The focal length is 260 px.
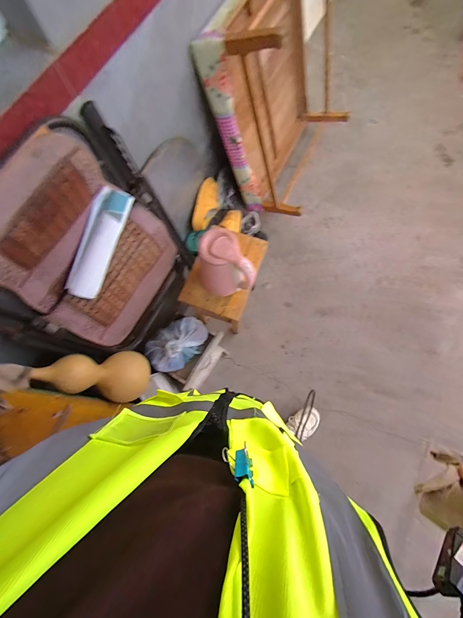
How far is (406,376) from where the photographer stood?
1.254 meters

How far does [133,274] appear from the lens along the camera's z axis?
0.822 m

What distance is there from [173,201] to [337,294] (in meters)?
0.949

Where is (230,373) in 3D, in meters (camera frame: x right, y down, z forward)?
(-0.003, 0.327, 1.322)

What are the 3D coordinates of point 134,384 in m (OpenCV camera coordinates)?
(-0.335, 0.261, 0.907)

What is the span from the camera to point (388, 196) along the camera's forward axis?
160.1 centimetres

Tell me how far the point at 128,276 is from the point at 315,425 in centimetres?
99.9

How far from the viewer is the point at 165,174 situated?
106.1 cm

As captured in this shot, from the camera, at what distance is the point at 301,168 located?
1.562 metres

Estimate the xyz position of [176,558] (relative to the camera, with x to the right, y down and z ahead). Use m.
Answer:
(-0.037, 0.166, 0.175)

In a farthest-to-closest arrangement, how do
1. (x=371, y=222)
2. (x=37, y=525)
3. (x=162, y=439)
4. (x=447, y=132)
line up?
(x=447, y=132) > (x=371, y=222) > (x=162, y=439) > (x=37, y=525)

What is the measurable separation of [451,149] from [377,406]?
1742mm

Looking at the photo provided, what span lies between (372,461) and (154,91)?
167.3 centimetres

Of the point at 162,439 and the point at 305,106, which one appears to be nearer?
the point at 162,439

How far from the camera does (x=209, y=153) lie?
1305 millimetres

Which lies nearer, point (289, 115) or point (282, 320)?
point (282, 320)

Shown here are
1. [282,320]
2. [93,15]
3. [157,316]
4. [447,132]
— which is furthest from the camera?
[447,132]

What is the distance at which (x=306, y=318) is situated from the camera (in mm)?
1397

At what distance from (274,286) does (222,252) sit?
0.721m

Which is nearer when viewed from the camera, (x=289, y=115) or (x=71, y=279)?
(x=71, y=279)

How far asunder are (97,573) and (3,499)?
0.126 meters

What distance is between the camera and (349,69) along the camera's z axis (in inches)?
72.32

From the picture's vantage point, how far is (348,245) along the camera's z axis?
150.6 centimetres
